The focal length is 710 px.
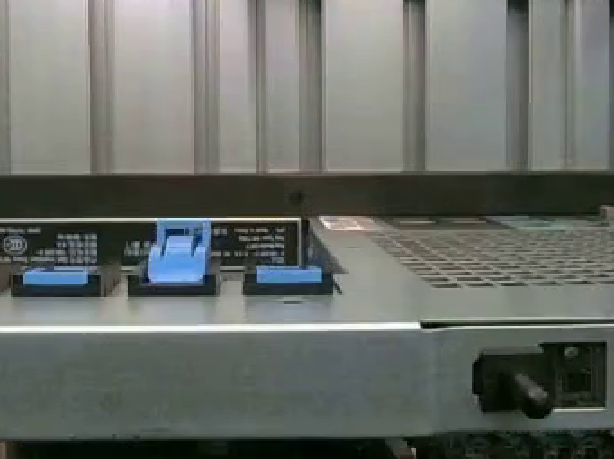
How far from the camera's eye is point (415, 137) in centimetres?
26.9

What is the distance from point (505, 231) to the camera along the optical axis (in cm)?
22.2

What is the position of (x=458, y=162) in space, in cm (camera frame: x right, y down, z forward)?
(5.7, -2.6, 27.1)

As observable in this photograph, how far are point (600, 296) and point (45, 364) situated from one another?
0.09 metres

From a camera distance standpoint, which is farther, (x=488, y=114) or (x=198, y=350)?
(x=488, y=114)

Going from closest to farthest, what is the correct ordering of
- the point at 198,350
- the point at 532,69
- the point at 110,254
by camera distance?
the point at 198,350
the point at 110,254
the point at 532,69

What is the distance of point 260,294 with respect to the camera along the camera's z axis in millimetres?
124

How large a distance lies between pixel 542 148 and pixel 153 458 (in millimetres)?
213

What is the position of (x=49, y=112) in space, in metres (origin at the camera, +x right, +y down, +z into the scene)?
(-0.096, -0.044, 0.256)

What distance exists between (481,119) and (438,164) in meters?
0.02

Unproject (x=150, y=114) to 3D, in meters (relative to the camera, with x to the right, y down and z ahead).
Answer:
(-0.059, -0.043, 0.259)

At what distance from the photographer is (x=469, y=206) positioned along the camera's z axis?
0.843 ft

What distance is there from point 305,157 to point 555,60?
0.10 meters

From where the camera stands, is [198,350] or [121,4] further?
[121,4]

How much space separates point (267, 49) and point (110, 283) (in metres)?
0.15

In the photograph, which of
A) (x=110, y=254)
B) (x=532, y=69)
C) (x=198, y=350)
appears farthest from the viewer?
(x=532, y=69)

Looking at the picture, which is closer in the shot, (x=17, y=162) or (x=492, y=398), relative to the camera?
(x=492, y=398)

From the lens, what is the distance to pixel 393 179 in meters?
0.26

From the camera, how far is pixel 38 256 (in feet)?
0.82

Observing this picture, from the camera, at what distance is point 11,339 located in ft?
0.33

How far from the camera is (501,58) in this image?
0.27 m

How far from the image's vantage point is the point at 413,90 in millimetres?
268

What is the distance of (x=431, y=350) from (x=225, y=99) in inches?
6.93
